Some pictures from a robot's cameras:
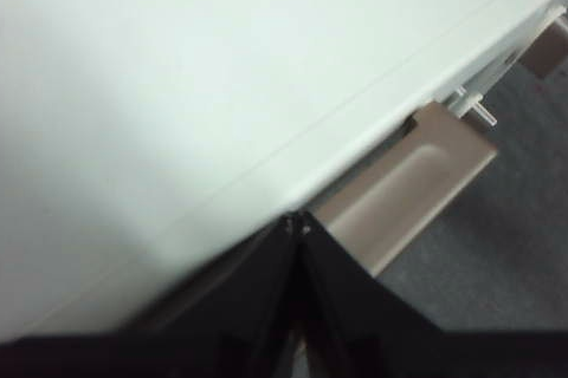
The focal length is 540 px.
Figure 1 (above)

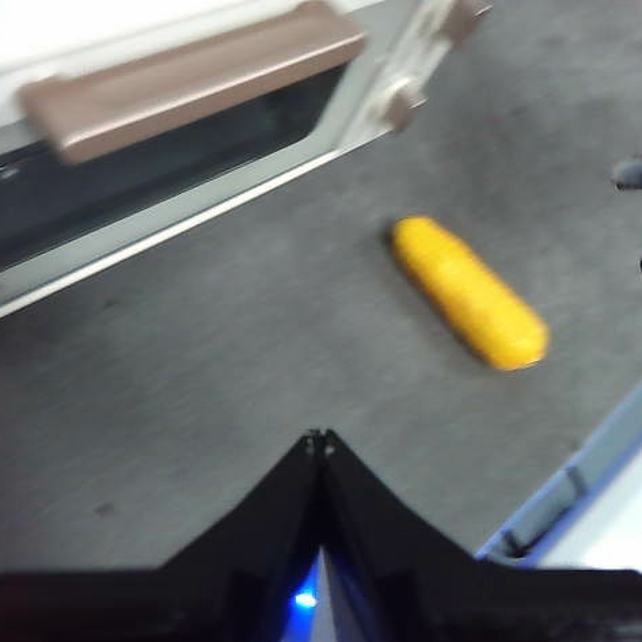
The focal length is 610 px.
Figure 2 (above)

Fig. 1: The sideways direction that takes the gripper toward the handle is right.
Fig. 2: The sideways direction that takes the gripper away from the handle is right.
